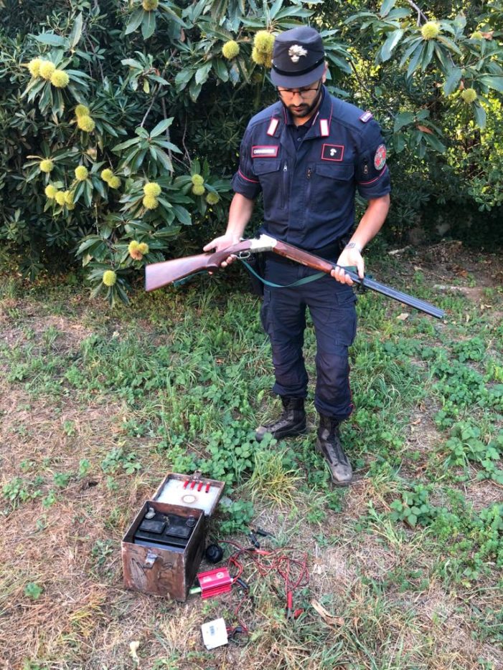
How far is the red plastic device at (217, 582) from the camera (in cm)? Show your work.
Edge pixels: (199, 586), (231, 578)
Real size ~ 14.7 cm
Size in the image = sqrt((231 - 199)**2 + (586 - 578)**2) = 33 px
Focal length ~ 520 px
Depth = focal length * real size / size in the image = 520 * 14.7 / 33 = 231.6 cm
